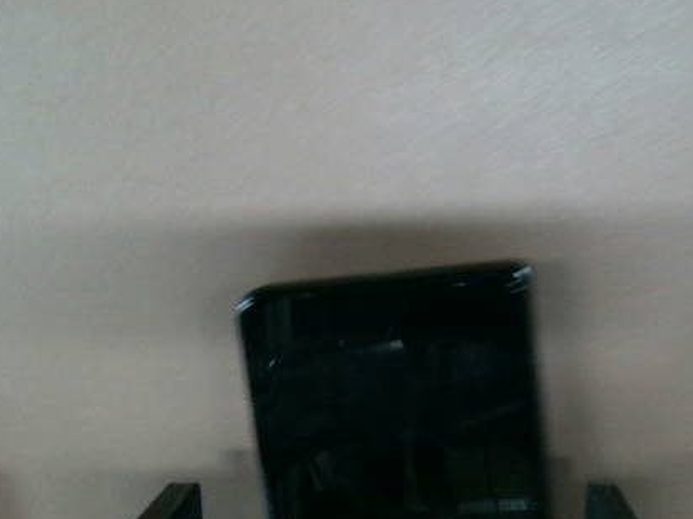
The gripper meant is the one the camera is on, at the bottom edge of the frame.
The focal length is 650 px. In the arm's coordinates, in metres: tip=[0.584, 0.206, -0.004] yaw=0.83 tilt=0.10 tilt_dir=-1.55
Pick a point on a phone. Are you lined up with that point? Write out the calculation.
Phone: pixel (399, 414)
Where the gripper would land: (394, 498)
Gap right in the picture ≈ 0.003 m
Gap up in the picture ≈ 0.025 m
Picture right, in the arm's axes = (cos(yaw), sin(yaw)) = (cos(0.83), sin(0.83)) = (0.675, 0.738)
Picture up, in the arm's axes = (-sin(yaw), cos(yaw)) = (-0.738, 0.675)
Move = gap right × picture right + gap up × picture up = 0.003 × (0.675, 0.738) + 0.025 × (-0.738, 0.675) = (-0.016, 0.019) m
Target = tip + move = (0.584, 0.206) + (-0.016, 0.019) = (0.568, 0.225) m
Length of the move = √((-0.016)² + 0.019²) = 0.025 m
Lined up (within 0.02 m)? 0.025 ≥ 0.02, so no
